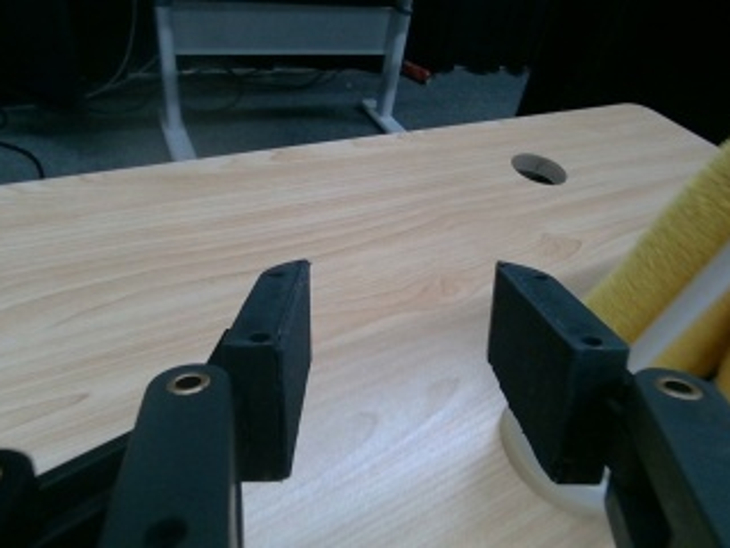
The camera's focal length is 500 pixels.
[request] Length of the straight line joining the surface at (582,526) and the surface at (26,62)? Tell me briefly.
[reply] I'd say 156.3 centimetres.
[request] Between the surface at (26,62) and the surface at (320,110), how much farther out is the latter? Tell me briefly.
[reply] Something like 57.3 centimetres.
[request] Give me the range from the camera to the surface at (703,156). Tell me briefly.
[reply] It's roughly 51.3 centimetres from the lens.
[request] Work out how far the surface at (147,28) is from the camera's viewpoint. Tell me briefly.
[reply] Looks like 159.3 centimetres.
[request] Let me know the depth of the surface at (649,494). Tell me briefly.
[reply] 6.5 centimetres, roughly.
